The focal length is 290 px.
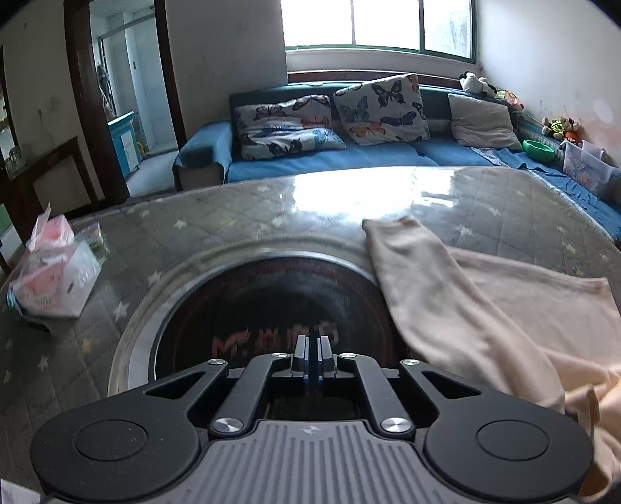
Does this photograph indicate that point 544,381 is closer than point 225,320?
Yes

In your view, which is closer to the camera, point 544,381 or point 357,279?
point 544,381

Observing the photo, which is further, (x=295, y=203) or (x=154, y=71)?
(x=154, y=71)

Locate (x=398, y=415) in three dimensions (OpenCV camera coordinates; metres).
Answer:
(0.022, 0.036, 0.064)

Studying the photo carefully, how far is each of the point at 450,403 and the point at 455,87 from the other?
2.711 m

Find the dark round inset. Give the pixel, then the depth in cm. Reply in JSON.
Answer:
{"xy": [272, 310], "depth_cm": 26.7}

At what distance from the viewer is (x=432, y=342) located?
21.2 centimetres

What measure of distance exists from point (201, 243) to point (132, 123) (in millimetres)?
3459

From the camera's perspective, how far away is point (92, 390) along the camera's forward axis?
194mm

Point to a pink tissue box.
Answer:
(54, 271)

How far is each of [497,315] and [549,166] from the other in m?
1.997

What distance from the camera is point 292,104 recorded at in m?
1.529

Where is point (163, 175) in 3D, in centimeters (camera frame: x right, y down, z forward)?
(-139.9, -91.9, 234.8)

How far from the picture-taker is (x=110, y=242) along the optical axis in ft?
1.229

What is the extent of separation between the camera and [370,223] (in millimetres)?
331

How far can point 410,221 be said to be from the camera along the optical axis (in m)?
0.335

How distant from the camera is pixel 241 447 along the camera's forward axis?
55 millimetres

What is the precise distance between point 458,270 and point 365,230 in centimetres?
11.5

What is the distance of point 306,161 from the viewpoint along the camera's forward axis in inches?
54.33

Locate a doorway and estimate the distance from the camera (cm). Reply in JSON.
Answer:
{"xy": [117, 97], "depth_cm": 258.7}
